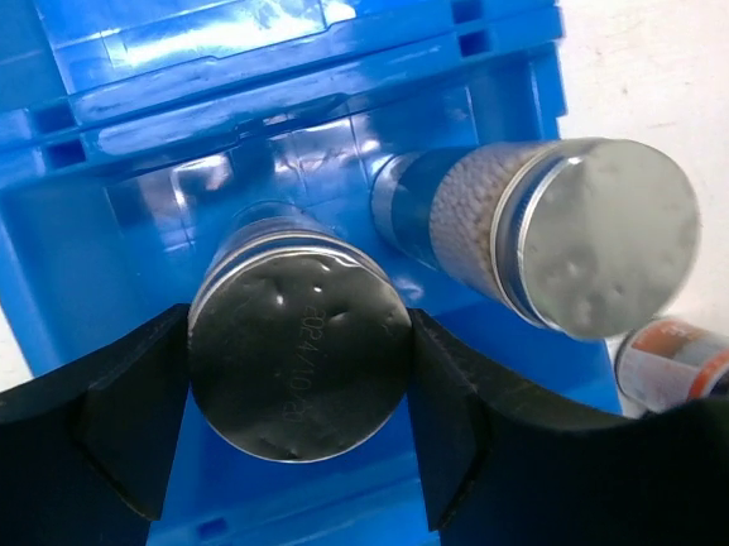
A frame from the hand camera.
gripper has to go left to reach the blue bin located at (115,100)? Yes.
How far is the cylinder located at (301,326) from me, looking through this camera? Approximately 4.8 in.
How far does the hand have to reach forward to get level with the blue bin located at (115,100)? Approximately 2.0 in.
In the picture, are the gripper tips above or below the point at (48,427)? Above.
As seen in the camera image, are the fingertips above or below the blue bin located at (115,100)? Below.
